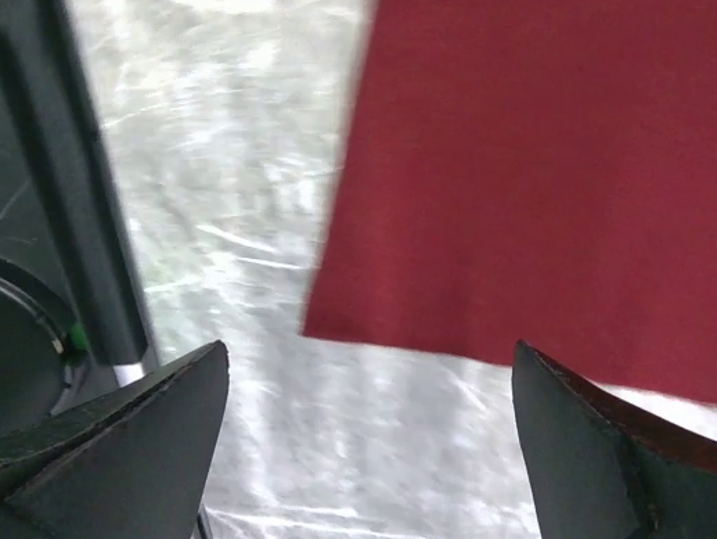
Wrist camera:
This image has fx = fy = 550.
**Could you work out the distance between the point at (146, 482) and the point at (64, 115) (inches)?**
4 inches.

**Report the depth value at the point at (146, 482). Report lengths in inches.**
4 inches.

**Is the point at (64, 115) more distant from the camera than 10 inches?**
No.

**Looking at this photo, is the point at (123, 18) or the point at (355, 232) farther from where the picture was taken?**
The point at (355, 232).

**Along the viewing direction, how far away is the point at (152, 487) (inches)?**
4 inches.

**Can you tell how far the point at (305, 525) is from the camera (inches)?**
10 inches.

